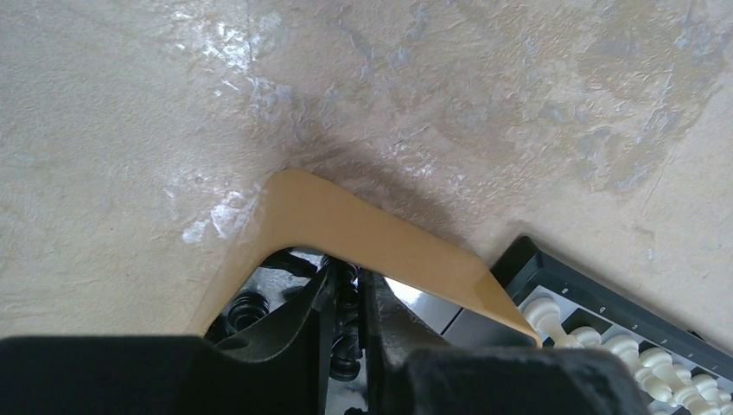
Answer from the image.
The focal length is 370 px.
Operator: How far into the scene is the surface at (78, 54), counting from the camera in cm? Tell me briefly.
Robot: Approximately 11.2 cm.
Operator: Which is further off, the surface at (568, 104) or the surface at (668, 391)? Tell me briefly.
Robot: The surface at (668, 391) is the more distant one.
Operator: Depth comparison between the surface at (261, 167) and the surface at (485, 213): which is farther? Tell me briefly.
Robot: I'd go with the surface at (485, 213).
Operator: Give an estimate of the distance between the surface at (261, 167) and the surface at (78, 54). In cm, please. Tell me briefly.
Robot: Around 6.3 cm.
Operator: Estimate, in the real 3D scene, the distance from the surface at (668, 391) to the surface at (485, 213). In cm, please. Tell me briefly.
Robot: Around 12.9 cm, point to point.
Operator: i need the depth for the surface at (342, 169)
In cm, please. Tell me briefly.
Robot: The depth is 14.5 cm.
